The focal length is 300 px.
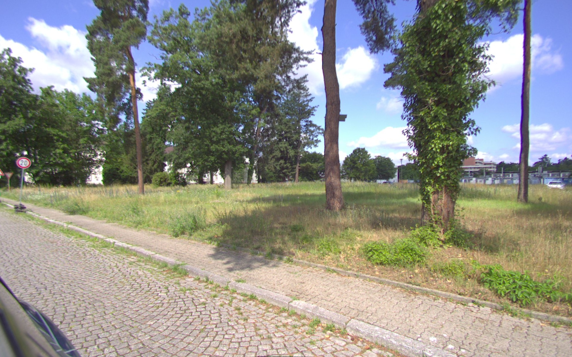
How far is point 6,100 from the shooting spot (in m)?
35.0

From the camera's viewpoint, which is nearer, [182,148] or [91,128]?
[91,128]

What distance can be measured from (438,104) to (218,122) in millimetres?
37758

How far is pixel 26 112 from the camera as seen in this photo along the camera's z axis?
40.4m

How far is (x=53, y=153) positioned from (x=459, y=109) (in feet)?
160

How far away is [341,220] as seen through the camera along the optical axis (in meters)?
8.97

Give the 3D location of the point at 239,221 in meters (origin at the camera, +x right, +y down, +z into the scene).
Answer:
(-1.16, 1.18, 8.26)

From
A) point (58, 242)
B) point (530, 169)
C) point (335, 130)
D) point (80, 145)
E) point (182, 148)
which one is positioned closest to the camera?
point (58, 242)

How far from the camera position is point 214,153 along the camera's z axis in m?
39.9

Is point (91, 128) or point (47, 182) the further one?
point (91, 128)

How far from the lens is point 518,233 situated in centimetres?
598

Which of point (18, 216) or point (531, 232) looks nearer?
point (531, 232)

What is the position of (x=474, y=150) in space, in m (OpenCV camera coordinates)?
(3.39, -0.47, 5.22)

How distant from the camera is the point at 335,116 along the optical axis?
11.8 meters

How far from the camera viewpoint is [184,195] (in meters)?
24.8

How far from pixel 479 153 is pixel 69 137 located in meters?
58.3

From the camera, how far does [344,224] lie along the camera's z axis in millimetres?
8237

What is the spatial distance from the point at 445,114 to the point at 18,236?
36.2 feet

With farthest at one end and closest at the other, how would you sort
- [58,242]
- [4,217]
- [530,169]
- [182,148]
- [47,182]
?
[182,148]
[47,182]
[530,169]
[4,217]
[58,242]

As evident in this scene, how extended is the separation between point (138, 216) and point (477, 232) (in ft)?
33.6

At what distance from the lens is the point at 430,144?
18.0ft

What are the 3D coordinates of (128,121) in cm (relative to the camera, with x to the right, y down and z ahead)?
(-1631, -578, 3164)

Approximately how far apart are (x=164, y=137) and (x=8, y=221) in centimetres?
7114
